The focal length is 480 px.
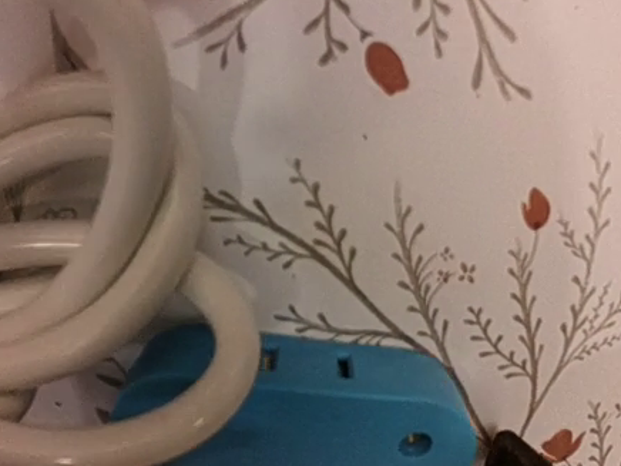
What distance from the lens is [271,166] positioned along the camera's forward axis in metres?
0.077

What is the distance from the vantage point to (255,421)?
7.4 cm

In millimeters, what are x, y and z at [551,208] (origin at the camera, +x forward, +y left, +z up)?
(80, -43, 4)

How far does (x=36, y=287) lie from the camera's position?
6.6cm

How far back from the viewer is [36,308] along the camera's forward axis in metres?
0.062

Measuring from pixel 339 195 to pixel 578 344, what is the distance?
0.060 metres

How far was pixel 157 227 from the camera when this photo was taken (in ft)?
0.199

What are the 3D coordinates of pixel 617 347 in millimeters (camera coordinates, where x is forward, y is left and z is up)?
(90, -67, -26)

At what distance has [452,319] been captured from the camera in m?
0.086

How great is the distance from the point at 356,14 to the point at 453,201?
0.113 feet

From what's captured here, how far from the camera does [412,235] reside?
0.081 metres

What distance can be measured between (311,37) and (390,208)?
31mm

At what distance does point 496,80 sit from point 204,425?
6.8cm

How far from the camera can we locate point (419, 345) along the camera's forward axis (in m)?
0.088

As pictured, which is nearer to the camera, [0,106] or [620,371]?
[0,106]

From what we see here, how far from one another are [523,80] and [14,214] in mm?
93

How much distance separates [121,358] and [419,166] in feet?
0.216

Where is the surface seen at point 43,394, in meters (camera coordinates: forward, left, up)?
(0.091, 0.058, -0.036)

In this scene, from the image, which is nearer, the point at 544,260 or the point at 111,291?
the point at 111,291

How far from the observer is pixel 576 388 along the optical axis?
0.093 metres
